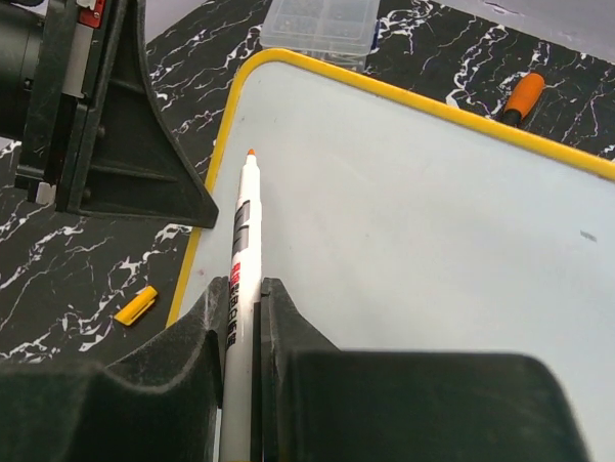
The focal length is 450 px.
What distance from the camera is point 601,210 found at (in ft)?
0.569

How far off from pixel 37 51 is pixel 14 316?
1.020 feet

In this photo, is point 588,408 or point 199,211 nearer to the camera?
point 588,408

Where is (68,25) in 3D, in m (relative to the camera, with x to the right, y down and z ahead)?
(-0.091, -0.078, 0.161)

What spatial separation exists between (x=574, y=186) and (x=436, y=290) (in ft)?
0.214

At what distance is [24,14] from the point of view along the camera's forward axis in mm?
172

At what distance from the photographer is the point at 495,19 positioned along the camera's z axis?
0.616 m

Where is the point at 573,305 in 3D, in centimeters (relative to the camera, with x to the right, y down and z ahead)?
(10.2, 2.9, 17.8)

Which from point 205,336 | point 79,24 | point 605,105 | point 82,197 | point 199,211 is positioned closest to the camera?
point 205,336

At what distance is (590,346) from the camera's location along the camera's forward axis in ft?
0.575

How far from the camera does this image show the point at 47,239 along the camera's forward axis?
43.0 cm

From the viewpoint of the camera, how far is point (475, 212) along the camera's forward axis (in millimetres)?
191

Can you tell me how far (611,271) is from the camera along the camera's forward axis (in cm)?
17.3

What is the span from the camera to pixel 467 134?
190 mm

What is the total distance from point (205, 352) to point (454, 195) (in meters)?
0.142

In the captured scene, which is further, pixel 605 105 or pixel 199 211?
pixel 605 105

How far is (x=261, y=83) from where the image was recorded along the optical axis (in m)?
0.220

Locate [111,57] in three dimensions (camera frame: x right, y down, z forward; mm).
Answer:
(-81, -72, 177)

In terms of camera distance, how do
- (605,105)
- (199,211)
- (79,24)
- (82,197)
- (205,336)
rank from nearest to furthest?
(205,336), (79,24), (82,197), (199,211), (605,105)

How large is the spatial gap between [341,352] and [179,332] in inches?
2.60

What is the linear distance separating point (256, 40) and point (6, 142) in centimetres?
34.2

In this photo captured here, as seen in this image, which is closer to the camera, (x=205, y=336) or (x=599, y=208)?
(x=205, y=336)

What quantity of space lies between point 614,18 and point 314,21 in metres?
0.352
